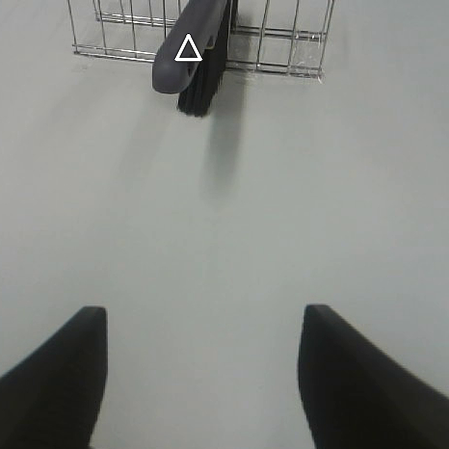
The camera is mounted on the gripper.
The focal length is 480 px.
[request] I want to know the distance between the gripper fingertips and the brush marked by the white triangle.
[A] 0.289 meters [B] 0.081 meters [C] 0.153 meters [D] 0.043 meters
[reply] [A] 0.289 meters
